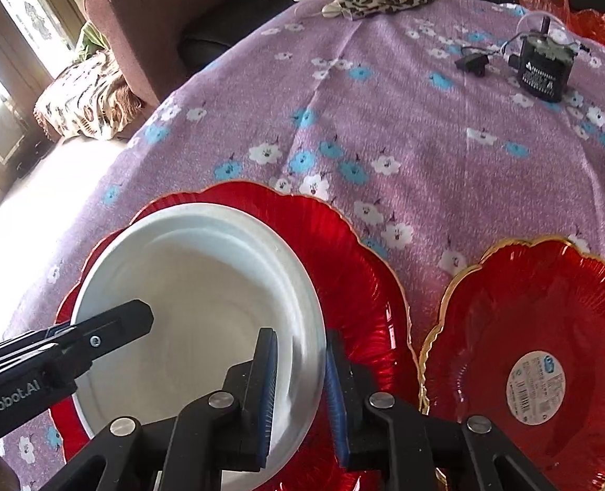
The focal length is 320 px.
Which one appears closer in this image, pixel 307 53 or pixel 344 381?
pixel 344 381

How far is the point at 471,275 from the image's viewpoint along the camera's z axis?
15.1cm

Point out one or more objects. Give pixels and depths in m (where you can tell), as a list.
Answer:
- white bowl [200,307]: 0.157 m
- red bag [561,6]
- purple flowered cloth [404,129]: 0.238 m
- large red plate [351,260]: 0.147 m
- black adapter [542,69]

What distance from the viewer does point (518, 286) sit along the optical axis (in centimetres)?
15.5

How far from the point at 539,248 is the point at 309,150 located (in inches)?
6.95

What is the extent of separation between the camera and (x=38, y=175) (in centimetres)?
178.4

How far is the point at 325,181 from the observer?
0.22m

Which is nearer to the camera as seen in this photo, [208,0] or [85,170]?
[208,0]

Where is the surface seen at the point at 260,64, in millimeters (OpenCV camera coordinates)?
(-46, -205, 321)

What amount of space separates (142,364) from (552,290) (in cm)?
24.1

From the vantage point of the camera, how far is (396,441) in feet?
0.20

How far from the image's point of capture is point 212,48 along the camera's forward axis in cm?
104.1

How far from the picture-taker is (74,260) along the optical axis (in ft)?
0.75

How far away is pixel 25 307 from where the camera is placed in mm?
217

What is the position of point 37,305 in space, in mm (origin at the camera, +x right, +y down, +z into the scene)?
(-240, 52, 214)

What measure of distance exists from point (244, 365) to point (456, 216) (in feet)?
0.54

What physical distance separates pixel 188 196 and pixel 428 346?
0.508 feet

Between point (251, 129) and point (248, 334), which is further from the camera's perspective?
point (251, 129)
